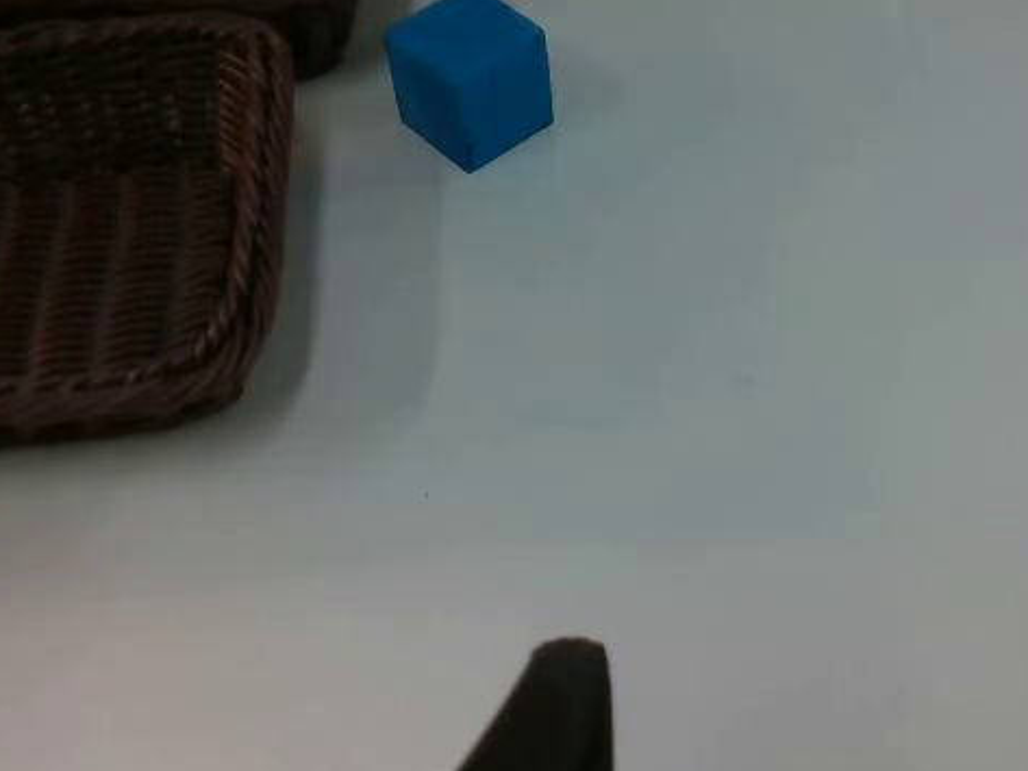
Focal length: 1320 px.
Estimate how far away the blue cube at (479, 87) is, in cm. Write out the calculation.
Actual size ≈ 6.6 cm
Edges: (435, 4), (510, 146)
Size in the image = sqrt((510 - 435)^2 + (146 - 4)^2) = 161 px
Depth = focal length * actual size / size in the image = 1320 * 6.6 / 161 = 54.1 cm
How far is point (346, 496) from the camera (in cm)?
46.3
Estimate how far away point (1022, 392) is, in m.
0.489
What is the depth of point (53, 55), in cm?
52.5
